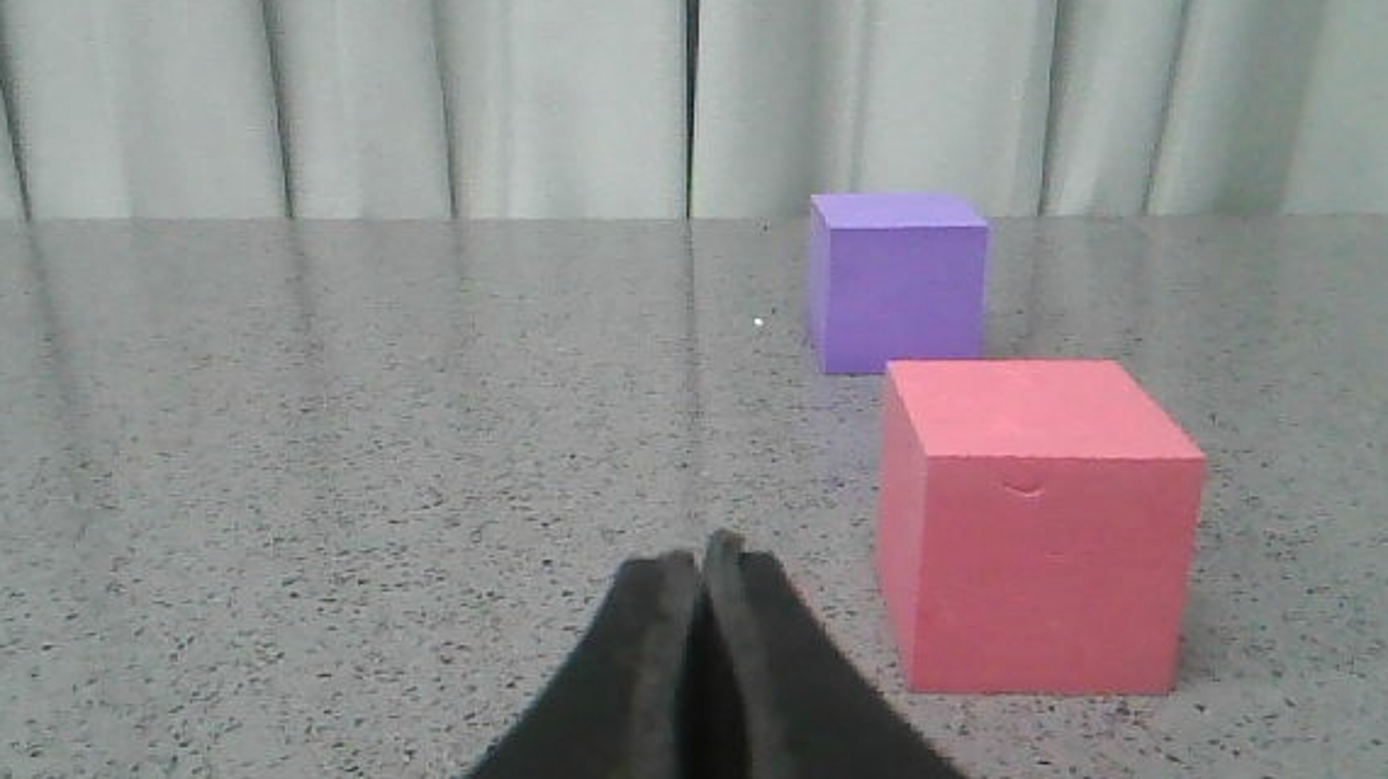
the pinkish-red cube located at column 1043, row 485 broader than 3.1 centimetres
Answer:
yep
closest to cam between the purple cube located at column 897, row 288 and the pinkish-red cube located at column 1043, row 485?
Answer:
the pinkish-red cube
